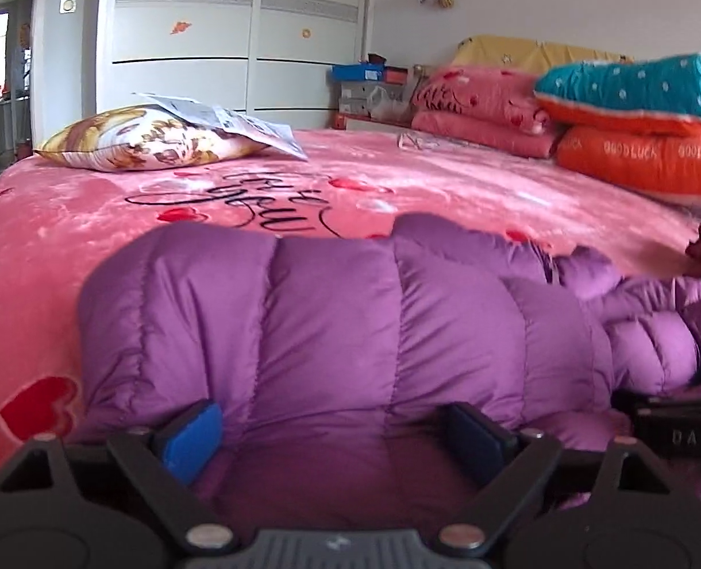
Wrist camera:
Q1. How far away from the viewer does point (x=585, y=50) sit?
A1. 55in.

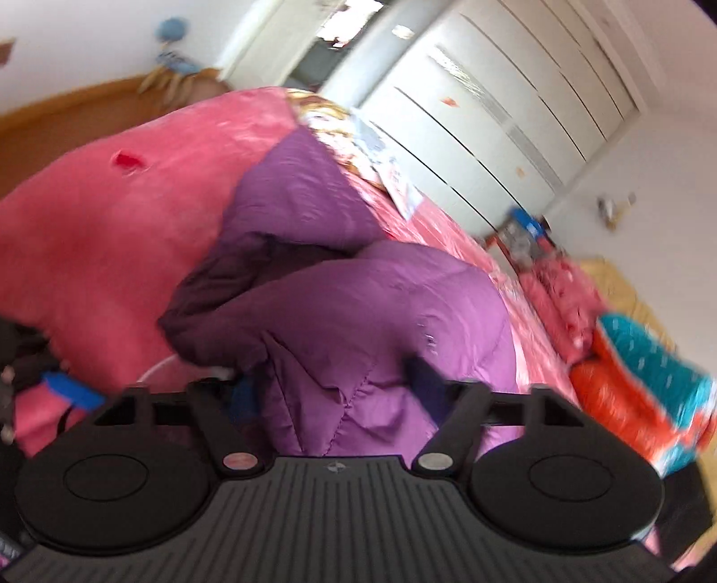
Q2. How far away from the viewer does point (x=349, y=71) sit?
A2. 77in.

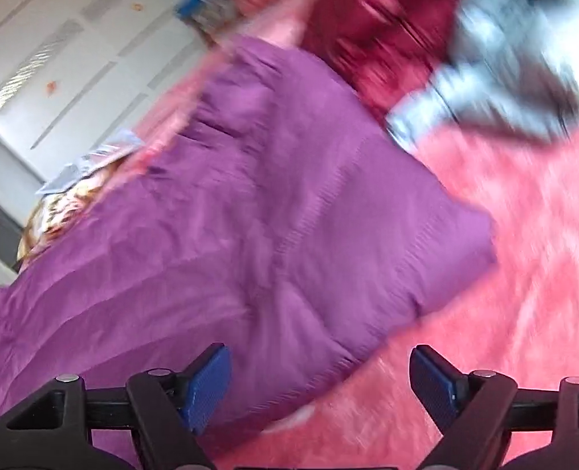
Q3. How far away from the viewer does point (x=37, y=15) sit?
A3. 81in.

